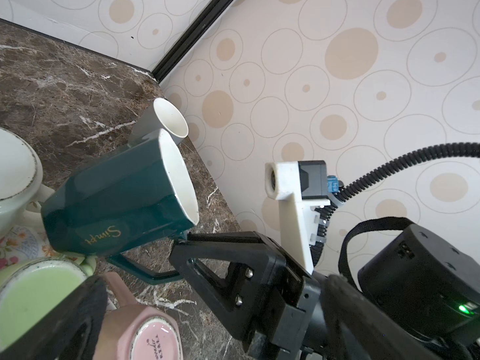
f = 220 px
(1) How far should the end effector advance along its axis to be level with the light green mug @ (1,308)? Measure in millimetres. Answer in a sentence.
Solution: Along the gripper's pointing direction, the light green mug @ (1,308) lies ahead of the fingertips by 12 mm.
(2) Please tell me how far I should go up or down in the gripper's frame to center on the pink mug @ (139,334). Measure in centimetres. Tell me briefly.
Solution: You'd move 9.0 cm down.
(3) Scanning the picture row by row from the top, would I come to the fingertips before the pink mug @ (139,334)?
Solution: Yes.
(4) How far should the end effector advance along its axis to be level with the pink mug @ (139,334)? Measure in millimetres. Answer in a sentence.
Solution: Along the gripper's pointing direction, the pink mug @ (139,334) lies ahead of the fingertips by 29 mm.
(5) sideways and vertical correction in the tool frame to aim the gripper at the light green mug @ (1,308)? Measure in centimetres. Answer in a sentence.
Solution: It's 11.7 cm to the left and 3.5 cm down in the gripper's frame.
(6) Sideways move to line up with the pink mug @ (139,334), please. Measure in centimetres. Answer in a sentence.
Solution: The left/right displacement of the pink mug @ (139,334) relative to the tool tip is 5.3 cm to the left.
